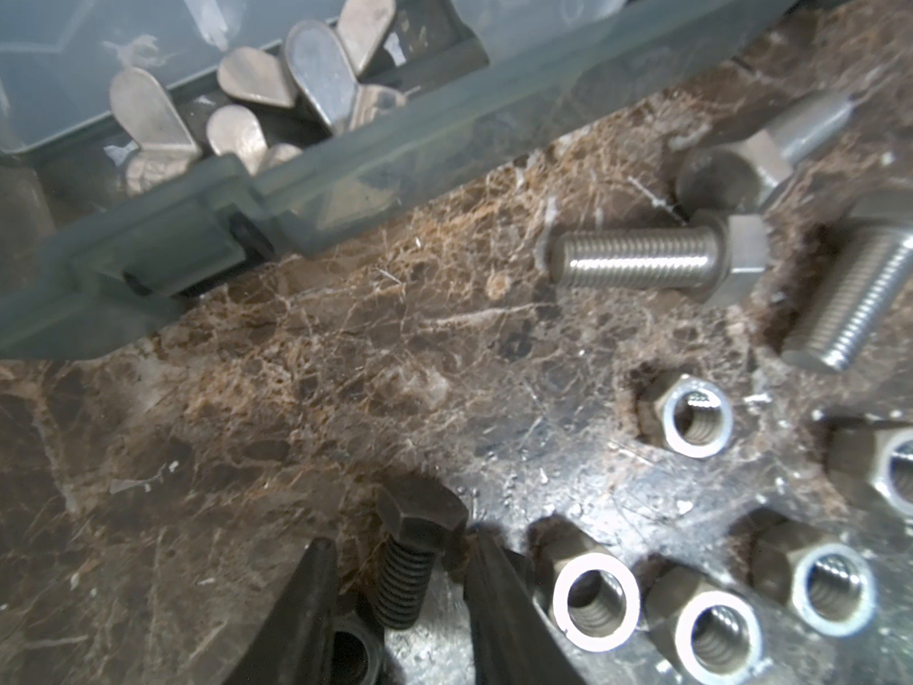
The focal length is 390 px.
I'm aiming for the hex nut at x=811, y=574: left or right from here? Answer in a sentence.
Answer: In the photo, the hex nut at x=811, y=574 is found to the right of the gripper.
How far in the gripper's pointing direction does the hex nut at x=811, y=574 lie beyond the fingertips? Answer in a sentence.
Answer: The approach depth from the fingertips to the hex nut at x=811, y=574 is about 0.9 centimeters.
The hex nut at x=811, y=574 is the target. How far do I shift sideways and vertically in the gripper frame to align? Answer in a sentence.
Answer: The alignment correction needed for the hex nut at x=811, y=574 in gripper coordinates is 12.1 centimeters to the right and 2.0 centimeters down.
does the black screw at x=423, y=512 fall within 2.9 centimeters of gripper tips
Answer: Yes.
